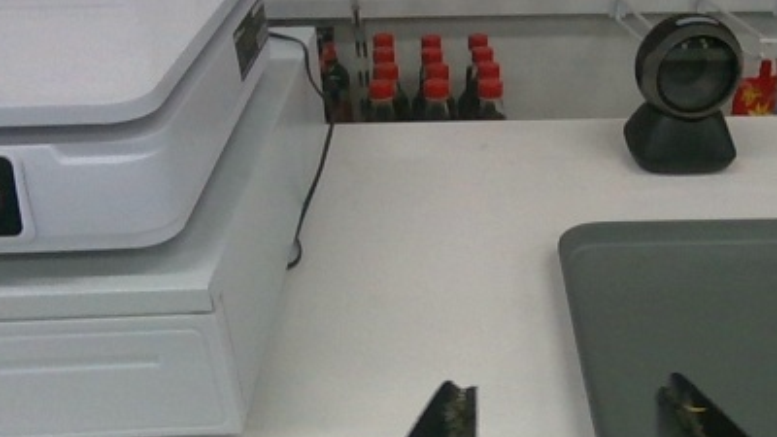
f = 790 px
The Euclidean distance from the gripper fingertips to the white cash register @ (x=43, y=197) is 31.3cm.
